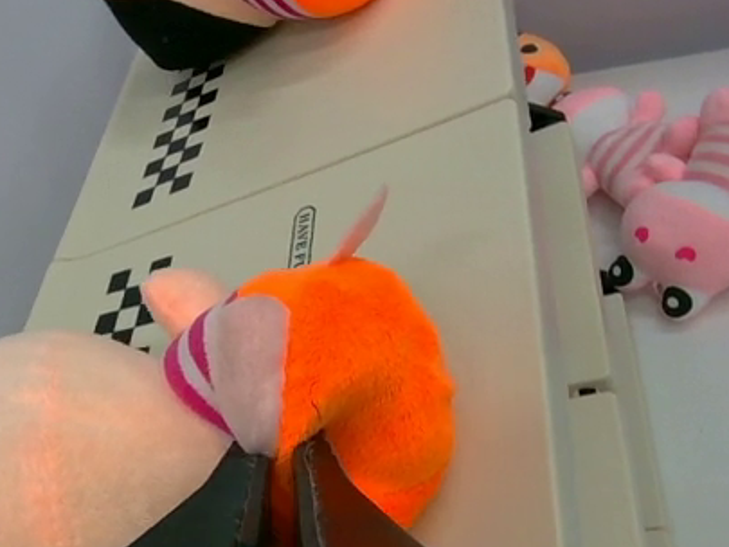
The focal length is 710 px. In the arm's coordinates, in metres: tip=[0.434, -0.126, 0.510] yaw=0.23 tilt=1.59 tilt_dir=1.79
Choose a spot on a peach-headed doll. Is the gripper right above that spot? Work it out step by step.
Peach-headed doll: pixel (339, 373)
Where the gripper would land: (281, 446)
Offset right in the image ≈ 0.018 m
Offset up in the image ≈ 0.007 m
Image right, in the arm's axes = (cos(yaw), sin(yaw)) = (cos(0.23), sin(0.23)) = (0.974, 0.228)
Image up, in the arm's axes = (-sin(yaw), cos(yaw)) = (-0.228, 0.974)
Move = offset right × image right + offset up × image up = 0.018 × (0.974, 0.228) + 0.007 × (-0.228, 0.974) = (0.016, 0.011) m
New position = tip + move = (0.434, -0.126) + (0.016, 0.011) = (0.450, -0.115) m
Distance to move = √(0.016² + 0.011²) = 0.019 m
Lined up (within 0.02 m)? 0.019 < 0.02, so yes
